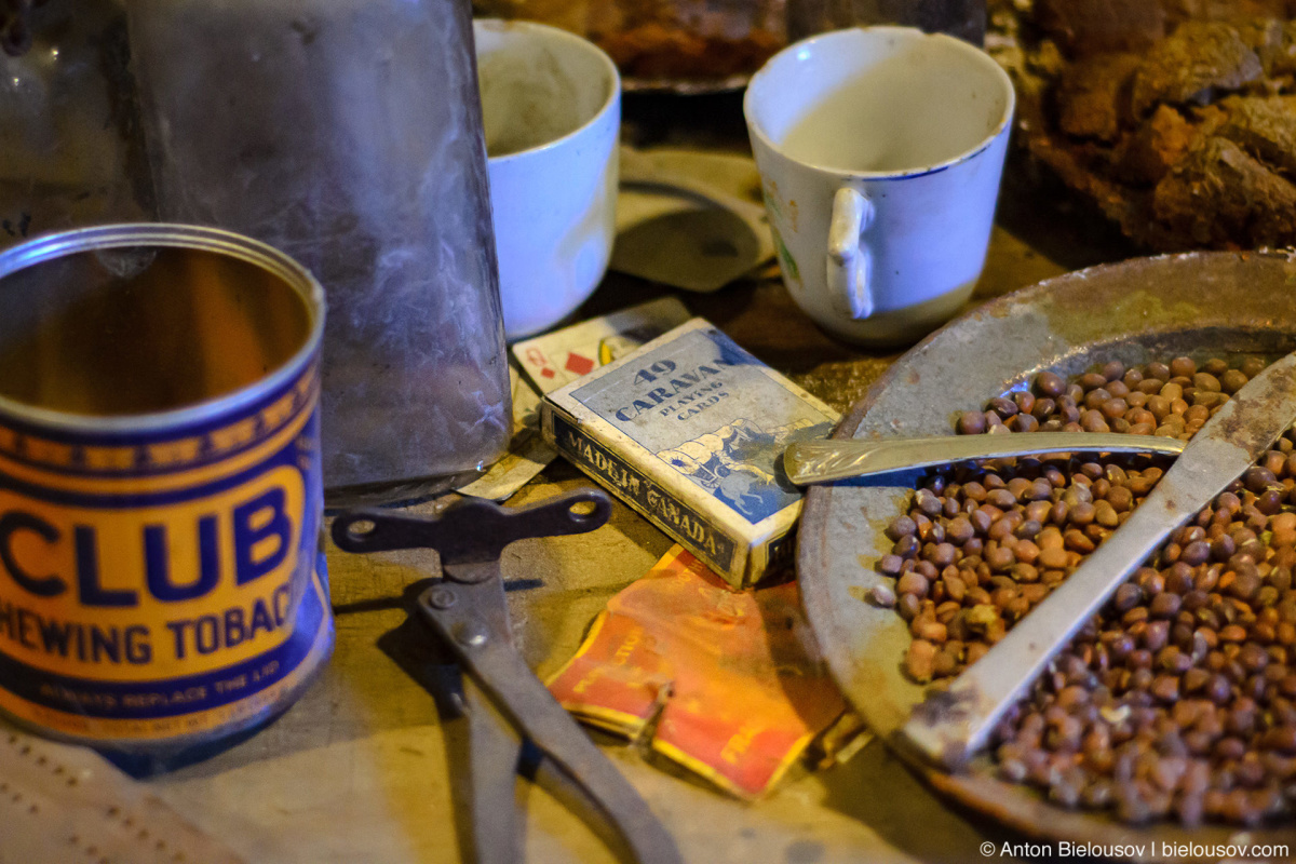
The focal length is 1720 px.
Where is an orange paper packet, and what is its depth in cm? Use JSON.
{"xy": [704, 675], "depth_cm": 48.1}
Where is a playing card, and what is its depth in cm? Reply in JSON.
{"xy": [595, 342], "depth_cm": 59.3}
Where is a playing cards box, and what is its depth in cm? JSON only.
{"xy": [693, 443], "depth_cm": 52.5}
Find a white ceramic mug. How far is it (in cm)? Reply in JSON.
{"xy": [549, 167], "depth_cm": 54.8}
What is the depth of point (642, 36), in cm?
68.1
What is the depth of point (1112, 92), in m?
0.63
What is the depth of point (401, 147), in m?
0.48
